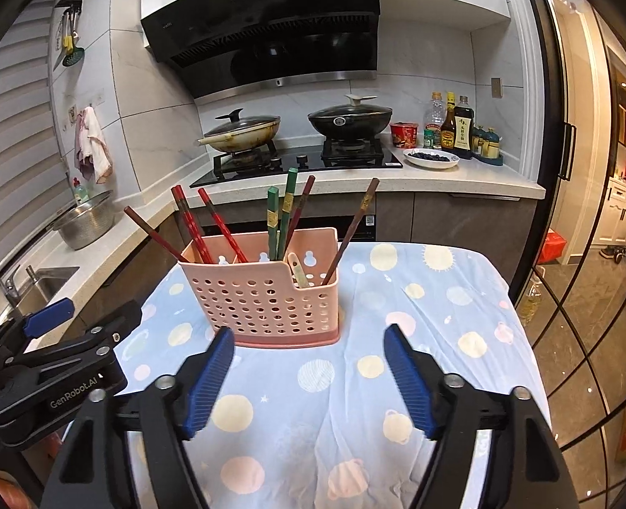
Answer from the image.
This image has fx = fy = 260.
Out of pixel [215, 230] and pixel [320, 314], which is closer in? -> pixel [320, 314]
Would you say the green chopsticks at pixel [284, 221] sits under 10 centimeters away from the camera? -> no
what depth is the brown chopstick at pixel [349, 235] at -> 29.6 centimeters
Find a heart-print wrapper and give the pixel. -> no heart-print wrapper in view
